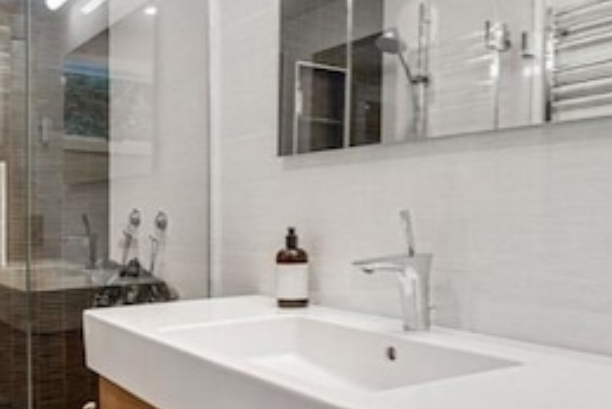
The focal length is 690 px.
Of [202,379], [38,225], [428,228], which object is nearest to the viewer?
[202,379]

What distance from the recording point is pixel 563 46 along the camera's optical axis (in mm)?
1264

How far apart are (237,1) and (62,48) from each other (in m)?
0.65

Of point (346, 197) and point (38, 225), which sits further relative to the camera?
point (38, 225)

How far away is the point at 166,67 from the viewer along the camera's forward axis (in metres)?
2.33

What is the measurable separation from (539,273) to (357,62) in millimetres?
663

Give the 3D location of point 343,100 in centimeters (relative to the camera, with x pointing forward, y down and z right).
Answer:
(169, -25, 8)

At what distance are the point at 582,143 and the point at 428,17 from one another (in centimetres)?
45

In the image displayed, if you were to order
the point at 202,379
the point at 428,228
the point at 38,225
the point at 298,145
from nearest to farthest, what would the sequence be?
the point at 202,379 → the point at 428,228 → the point at 298,145 → the point at 38,225

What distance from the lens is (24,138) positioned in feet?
7.16

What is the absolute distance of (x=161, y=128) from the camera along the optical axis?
2.31 metres

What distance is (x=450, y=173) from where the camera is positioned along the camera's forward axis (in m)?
1.45

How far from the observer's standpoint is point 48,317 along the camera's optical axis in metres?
2.20

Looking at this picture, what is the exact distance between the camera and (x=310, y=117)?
5.89ft

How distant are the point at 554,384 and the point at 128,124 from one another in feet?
5.72

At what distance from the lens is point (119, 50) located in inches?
92.3

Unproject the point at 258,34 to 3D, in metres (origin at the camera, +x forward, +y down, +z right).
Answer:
(1.98, -0.49, -0.15)

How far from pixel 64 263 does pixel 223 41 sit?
0.90m

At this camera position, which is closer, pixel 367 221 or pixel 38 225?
pixel 367 221

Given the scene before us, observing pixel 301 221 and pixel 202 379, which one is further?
pixel 301 221

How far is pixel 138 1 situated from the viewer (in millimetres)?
2344

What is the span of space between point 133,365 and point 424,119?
2.58 ft

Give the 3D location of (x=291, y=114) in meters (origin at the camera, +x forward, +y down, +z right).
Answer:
(1.86, -0.24, -0.05)
